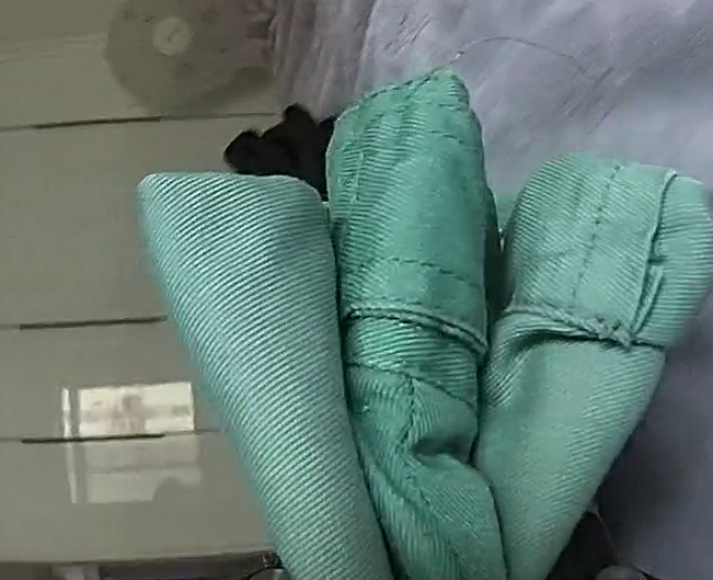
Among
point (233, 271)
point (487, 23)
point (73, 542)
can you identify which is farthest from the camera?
point (73, 542)

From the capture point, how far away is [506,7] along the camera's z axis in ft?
0.974

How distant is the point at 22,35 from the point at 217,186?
276.7cm

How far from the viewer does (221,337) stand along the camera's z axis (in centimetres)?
7.8

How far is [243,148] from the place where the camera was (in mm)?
716

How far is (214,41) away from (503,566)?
2.320 metres

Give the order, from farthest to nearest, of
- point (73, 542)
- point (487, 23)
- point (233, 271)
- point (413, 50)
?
point (73, 542) > point (413, 50) > point (487, 23) > point (233, 271)

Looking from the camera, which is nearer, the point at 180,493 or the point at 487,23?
the point at 487,23

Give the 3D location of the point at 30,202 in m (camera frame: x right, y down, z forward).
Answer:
(-1.176, -0.305, 2.201)

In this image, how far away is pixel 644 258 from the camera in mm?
90

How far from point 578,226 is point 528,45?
0.683 feet

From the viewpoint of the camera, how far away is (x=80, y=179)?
88.74 inches

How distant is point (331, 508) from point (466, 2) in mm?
343

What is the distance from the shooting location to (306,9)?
95.9cm

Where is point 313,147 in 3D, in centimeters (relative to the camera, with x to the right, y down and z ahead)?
(-4.7, -14.9, 70.0)

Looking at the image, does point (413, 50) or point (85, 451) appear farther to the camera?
point (85, 451)

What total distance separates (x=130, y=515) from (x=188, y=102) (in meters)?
1.415

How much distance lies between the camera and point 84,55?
239.3 cm

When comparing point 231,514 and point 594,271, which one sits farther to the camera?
point 231,514

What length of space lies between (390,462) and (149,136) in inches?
96.73

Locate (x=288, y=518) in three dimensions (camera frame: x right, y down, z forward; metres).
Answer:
(-0.008, 0.026, 0.075)

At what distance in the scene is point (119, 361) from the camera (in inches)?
82.63

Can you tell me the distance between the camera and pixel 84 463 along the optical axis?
1983 millimetres
